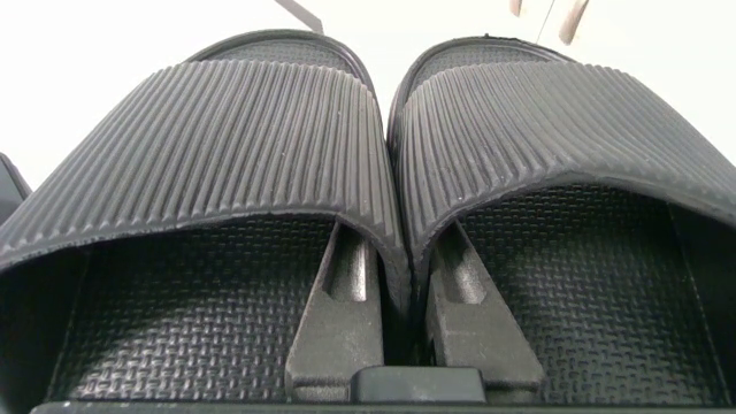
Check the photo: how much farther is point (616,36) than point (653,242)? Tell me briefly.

The range offset of point (616,36) beyond point (653,242) is 10.5 inches.

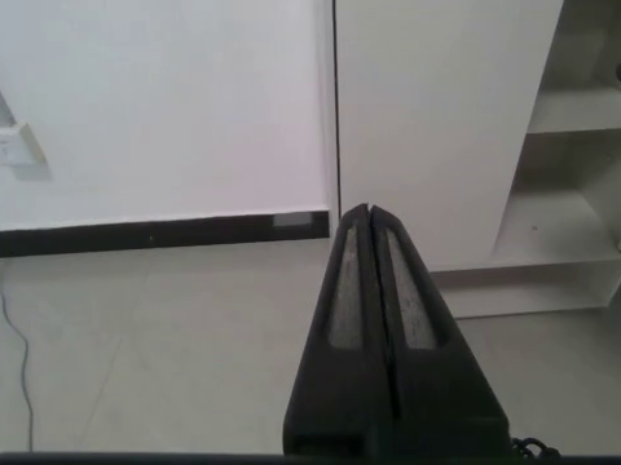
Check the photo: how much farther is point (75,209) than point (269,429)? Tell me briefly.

The range offset of point (75,209) beyond point (269,429) is 8.5 inches.

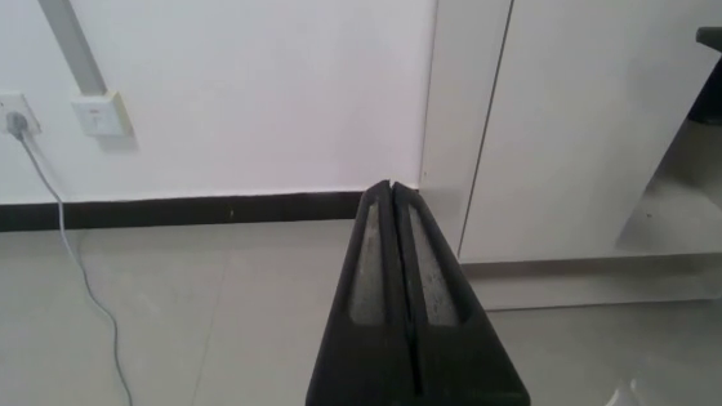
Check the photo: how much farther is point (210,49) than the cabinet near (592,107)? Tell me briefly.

The range offset of point (210,49) beyond the cabinet near (592,107) is 6.3 inches.

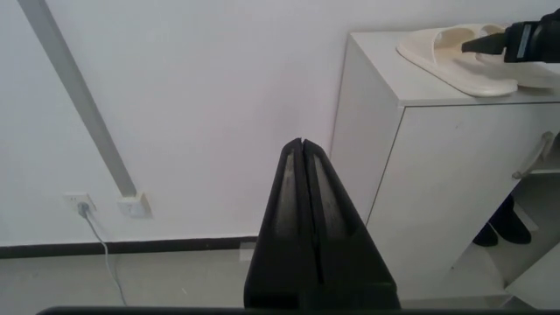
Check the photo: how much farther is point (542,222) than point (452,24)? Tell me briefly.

The range offset of point (542,222) beyond point (452,24) is 3.3 inches.

